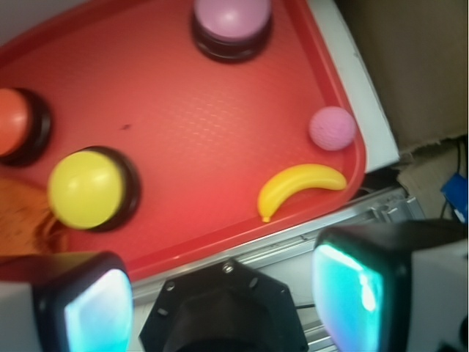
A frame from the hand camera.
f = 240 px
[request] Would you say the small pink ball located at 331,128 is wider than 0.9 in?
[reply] Yes.
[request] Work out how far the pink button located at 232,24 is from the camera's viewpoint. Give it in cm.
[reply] 21.8 cm.
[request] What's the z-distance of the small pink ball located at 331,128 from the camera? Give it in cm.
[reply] 21.8 cm.
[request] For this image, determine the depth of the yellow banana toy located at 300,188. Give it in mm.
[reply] 228 mm.
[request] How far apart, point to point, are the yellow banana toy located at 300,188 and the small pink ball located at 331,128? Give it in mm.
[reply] 61 mm.
